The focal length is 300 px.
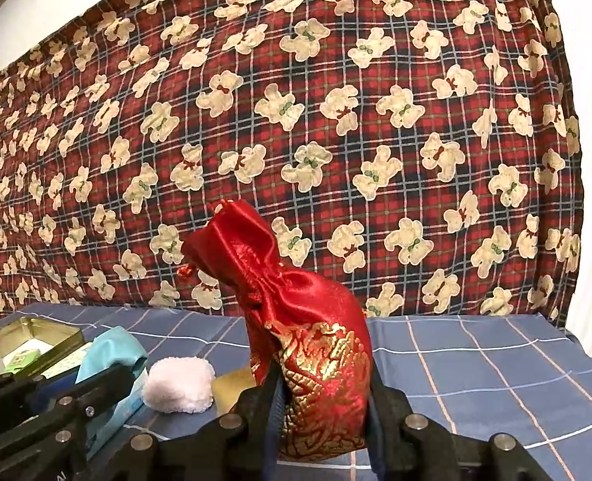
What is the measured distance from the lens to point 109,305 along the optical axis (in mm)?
518

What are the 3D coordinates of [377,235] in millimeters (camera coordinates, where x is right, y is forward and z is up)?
(122, 436, 9)

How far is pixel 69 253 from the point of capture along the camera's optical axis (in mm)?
494

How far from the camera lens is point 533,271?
399 millimetres

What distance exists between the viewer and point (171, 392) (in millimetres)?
224

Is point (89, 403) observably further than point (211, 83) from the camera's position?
No

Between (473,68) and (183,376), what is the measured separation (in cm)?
57.6

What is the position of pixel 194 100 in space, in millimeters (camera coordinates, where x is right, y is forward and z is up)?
(-161, 416, 225)

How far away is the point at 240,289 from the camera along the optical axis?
0.098 metres

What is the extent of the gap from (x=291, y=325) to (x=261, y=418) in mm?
30

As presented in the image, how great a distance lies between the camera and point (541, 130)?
355mm

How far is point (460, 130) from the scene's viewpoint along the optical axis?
382 mm

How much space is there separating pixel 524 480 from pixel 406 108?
18.22 inches

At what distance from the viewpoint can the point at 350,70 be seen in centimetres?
40.0

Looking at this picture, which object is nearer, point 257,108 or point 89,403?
point 89,403

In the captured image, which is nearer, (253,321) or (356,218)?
(253,321)

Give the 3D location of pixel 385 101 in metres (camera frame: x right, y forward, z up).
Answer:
(0.129, 0.405, 0.216)

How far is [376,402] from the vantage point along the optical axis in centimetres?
7.9

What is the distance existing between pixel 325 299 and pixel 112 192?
508mm

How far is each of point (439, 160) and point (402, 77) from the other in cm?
14.4

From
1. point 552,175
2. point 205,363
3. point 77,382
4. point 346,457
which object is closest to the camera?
point 77,382

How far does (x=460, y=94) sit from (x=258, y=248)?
1.479 feet

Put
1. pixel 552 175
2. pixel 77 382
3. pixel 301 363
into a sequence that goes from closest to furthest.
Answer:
pixel 301 363, pixel 77 382, pixel 552 175
